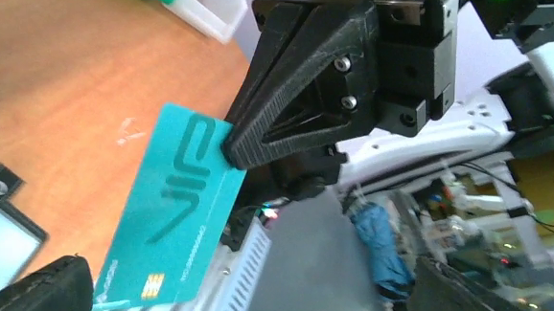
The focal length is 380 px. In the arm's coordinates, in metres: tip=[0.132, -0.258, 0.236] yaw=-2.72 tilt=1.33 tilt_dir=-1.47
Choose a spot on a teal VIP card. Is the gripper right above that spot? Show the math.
Teal VIP card: at (185, 190)
Spot straight below the gripper: below the picture
Gap right in the picture ≈ 0.007 m
Gap up in the picture ≈ 0.046 m
Picture right, in the arm's axes = (cos(yaw), sin(yaw)) = (cos(-2.72), sin(-2.72)) = (-0.912, -0.409)
Picture up, in the arm's axes = (-sin(yaw), cos(yaw)) = (0.409, -0.912)
Move = gap right · picture right + gap up · picture up = 0.007 · (-0.912, -0.409) + 0.046 · (0.409, -0.912) = (0.012, -0.045) m
New position = tip + move = (0.132, -0.258) + (0.012, -0.045) = (0.144, -0.303) m
Length of the move = √(0.012² + (-0.045)²) = 0.047 m
Lined up (within 0.02 m)? 0.047 ≥ 0.02, so no
